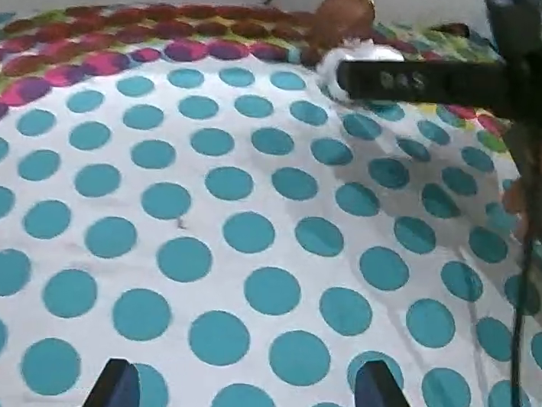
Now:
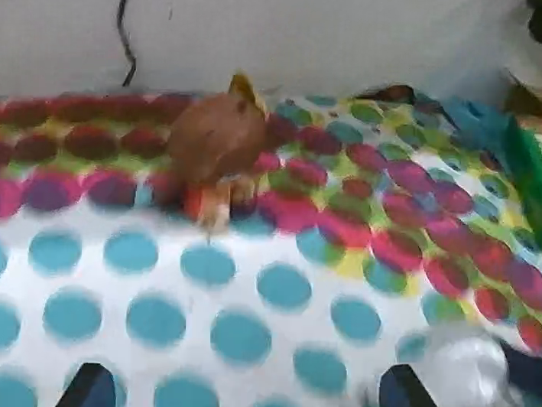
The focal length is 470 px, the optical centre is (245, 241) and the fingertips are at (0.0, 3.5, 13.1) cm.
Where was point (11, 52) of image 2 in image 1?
out of view
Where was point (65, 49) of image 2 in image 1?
out of view
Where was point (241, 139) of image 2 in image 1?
[360, 16]
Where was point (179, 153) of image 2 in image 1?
[315, 32]
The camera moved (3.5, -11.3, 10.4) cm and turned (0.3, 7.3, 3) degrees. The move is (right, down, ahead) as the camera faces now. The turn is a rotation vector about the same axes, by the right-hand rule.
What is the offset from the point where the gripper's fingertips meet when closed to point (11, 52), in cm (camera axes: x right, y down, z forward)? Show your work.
Same point in image 1: out of view, so can't triangulate
Depth by eye ~ 24.0 cm
Right of the camera ~ -14.0 cm
Down from the camera ~ -11.3 cm
From the fingertips = (right, down, depth) - fingertips = (-14.0, -11.3, 24.0) - (0.0, 3.5, 13.1) = (-14.0, -14.8, 10.9) cm
Is that point where the fingertips would close? no
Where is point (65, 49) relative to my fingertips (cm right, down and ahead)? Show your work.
Same point in image 1: out of view, so can't triangulate
Depth by eye ~ 25.0 cm
Right of the camera ~ -10.8 cm
Down from the camera ~ -11.5 cm
From the fingertips = (right, down, depth) - fingertips = (-10.8, -11.5, 25.0) - (0.0, 3.5, 13.1) = (-10.8, -15.0, 11.9) cm
Is that point where the fingertips would close? no
